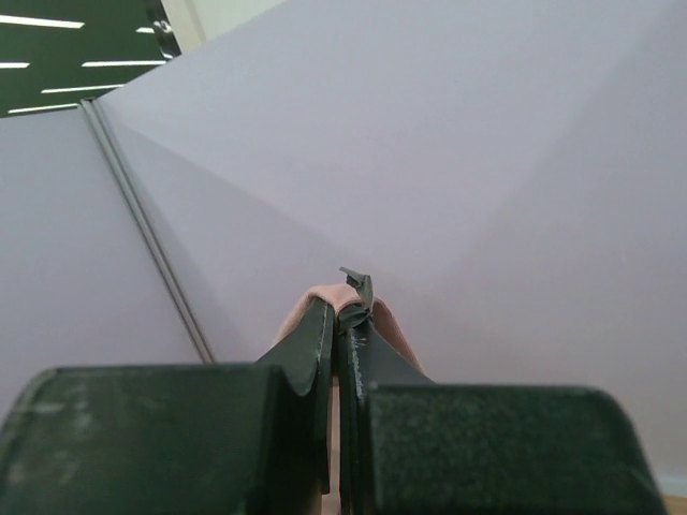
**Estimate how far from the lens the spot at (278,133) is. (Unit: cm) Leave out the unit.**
76.3

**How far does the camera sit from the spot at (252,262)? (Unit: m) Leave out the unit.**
0.929

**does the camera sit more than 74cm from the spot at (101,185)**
yep

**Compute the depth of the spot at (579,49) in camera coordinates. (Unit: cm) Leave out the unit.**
53.0

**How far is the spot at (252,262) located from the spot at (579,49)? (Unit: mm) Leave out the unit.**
698

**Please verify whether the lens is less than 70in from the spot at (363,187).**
yep

